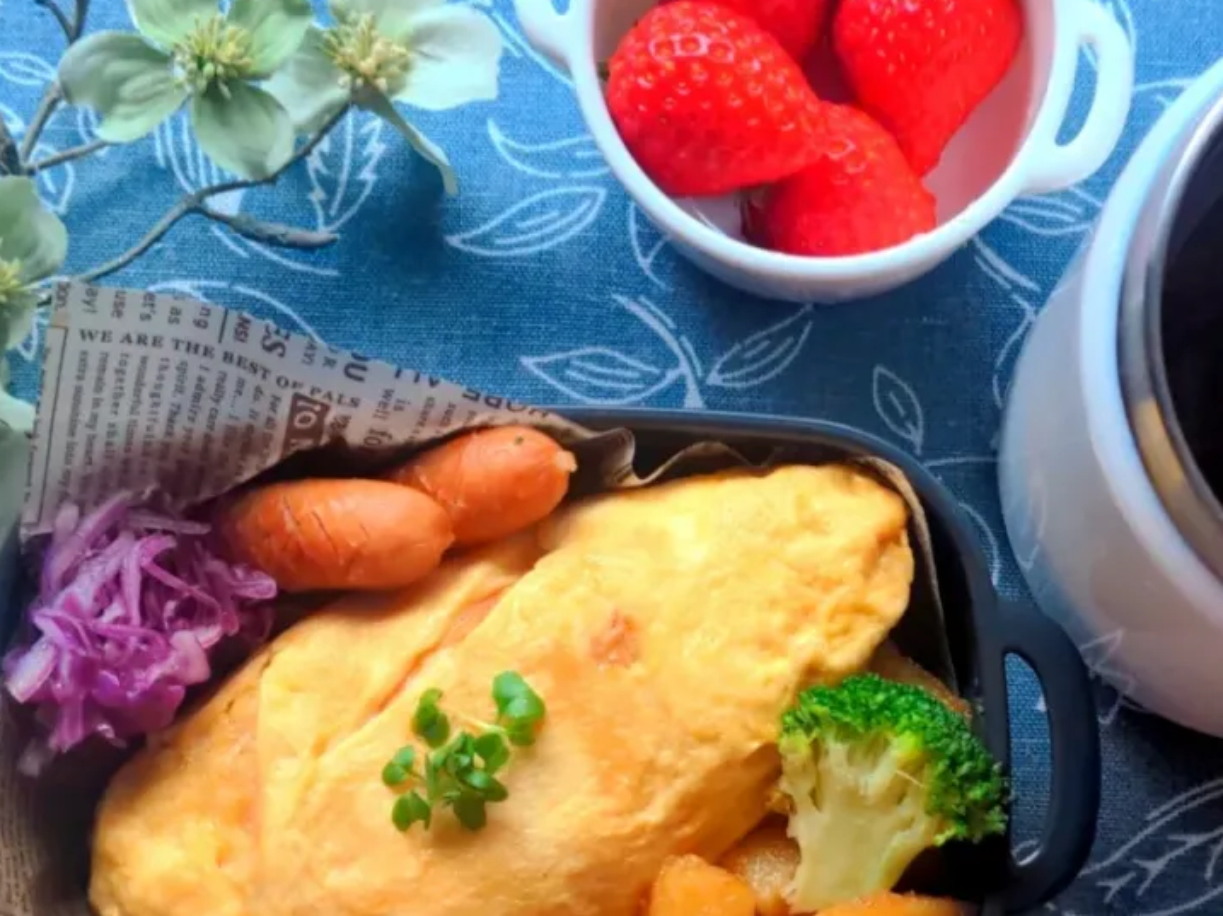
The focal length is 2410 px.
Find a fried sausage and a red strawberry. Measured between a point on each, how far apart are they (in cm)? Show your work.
Fried sausage: at (336, 533), depth ≈ 39.9 cm
Red strawberry: at (712, 101), depth ≈ 40.3 cm
Difference across the image ≈ 9.5 cm
Depth difference = 40.3 - 39.9 = 0.4 cm
Distance = √(difference across the image² + depth difference²) = √(9.5² + 0.4²) = 9.5 cm
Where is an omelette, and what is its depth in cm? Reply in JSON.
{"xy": [582, 821], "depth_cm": 39.4}
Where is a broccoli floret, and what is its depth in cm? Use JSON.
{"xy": [879, 785], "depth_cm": 39.3}
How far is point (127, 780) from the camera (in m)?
0.413
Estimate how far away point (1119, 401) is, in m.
0.377
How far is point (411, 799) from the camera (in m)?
0.388
